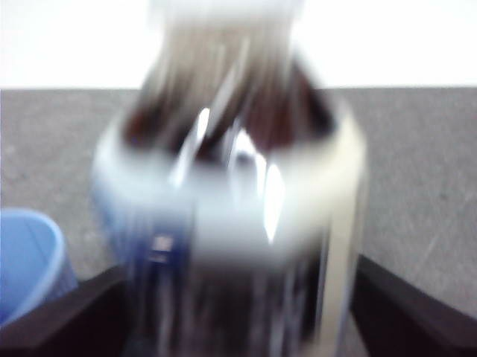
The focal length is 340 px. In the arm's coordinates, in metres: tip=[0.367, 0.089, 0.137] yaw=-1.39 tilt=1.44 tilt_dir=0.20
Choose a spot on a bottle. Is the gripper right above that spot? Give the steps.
Bottle: pixel (232, 186)
Spot straight below the gripper: (246, 258)
Error right in the image ≈ -0.006 m
Error up in the image ≈ 0.041 m
Image right, in the arm's axes = (cos(yaw), sin(yaw)) = (cos(-1.39), sin(-1.39)) = (0.180, -0.984)
Image up, in the arm's axes = (-sin(yaw), cos(yaw)) = (0.984, 0.180)
Move = error right × image right + error up × image up = -0.006 × (0.180, -0.984) + 0.041 × (0.984, 0.180) = (0.039, 0.013) m
Goal = tip + move = (0.367, 0.089) + (0.039, 0.013) = (0.406, 0.102) m
Distance to move = √(0.039² + 0.013²) = 0.041 m
Lined up (within 0.02 m)? 0.041 ≥ 0.02, so no
